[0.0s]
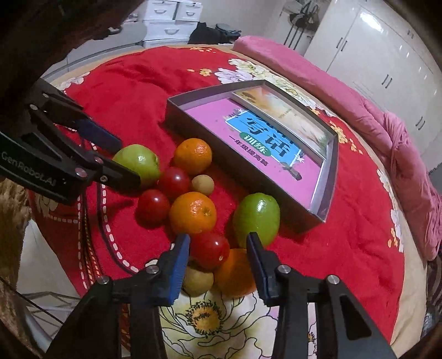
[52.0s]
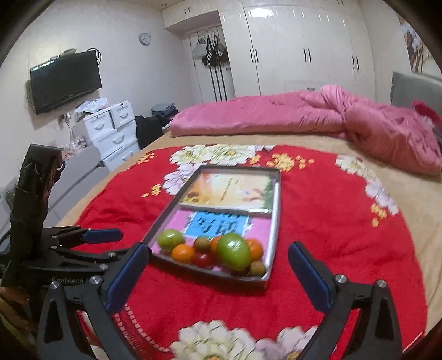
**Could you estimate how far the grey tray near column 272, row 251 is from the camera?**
The estimated depth of the grey tray near column 272, row 251 from the camera is 238 mm.

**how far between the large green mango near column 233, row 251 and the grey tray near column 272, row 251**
The distance separating the large green mango near column 233, row 251 and the grey tray near column 272, row 251 is roughly 69 mm.

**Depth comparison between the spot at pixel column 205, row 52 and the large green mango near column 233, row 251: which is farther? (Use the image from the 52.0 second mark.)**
Of the spot at pixel column 205, row 52 and the large green mango near column 233, row 251, the one farther from the camera is the spot at pixel column 205, row 52.

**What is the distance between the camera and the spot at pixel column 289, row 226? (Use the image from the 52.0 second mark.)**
Seen from the camera, the spot at pixel column 289, row 226 lies at a depth of 296 mm.

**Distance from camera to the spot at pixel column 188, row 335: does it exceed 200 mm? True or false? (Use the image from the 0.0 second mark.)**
false

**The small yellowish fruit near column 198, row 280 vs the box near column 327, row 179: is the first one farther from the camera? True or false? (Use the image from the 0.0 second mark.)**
false

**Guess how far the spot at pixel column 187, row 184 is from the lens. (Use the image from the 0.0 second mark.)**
The spot at pixel column 187, row 184 lies at roughly 153 mm from the camera.

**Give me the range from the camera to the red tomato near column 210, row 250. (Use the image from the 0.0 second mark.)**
Relative to the camera, the red tomato near column 210, row 250 sits at a depth of 110 mm.

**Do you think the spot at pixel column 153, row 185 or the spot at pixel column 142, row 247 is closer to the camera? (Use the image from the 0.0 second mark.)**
Looking at the spot at pixel column 153, row 185 and the spot at pixel column 142, row 247, what sits nearer the lens is the spot at pixel column 142, row 247.

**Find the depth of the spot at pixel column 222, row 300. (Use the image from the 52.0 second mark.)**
Seen from the camera, the spot at pixel column 222, row 300 lies at a depth of 212 mm.

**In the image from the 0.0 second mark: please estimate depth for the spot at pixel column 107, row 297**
From where the picture was taken, the spot at pixel column 107, row 297 is about 53 mm away.

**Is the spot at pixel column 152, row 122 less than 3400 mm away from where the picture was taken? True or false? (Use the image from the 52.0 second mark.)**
true

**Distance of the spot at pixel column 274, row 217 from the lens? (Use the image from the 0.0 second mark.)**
From the lens, the spot at pixel column 274, row 217 is about 143 mm away.

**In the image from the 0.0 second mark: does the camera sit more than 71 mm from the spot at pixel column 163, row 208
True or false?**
true

